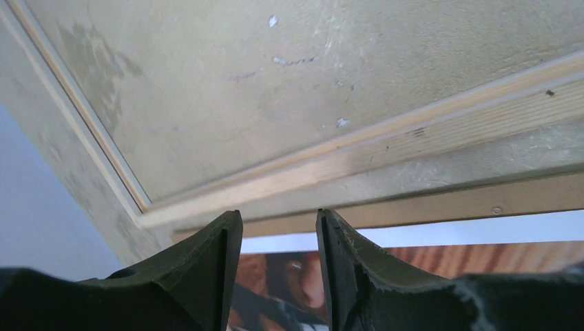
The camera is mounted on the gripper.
Depth estimate for the point at (295, 262), please. I need it in m. Round it. Answer: about 0.25 metres
From where this photo was taken, how far away is the point at (38, 38)? I need it in m. Round it. Answer: about 0.31 metres
Would you say the point at (127, 98) sits under 0.2 metres away from the camera? Answer: no
Which lies at a shorter distance from the camera: the point at (504, 112) or the point at (108, 129)? Answer: the point at (504, 112)
What distance separates the point at (380, 263) from the camera? I need it in m. Round it. Answer: about 0.08 metres
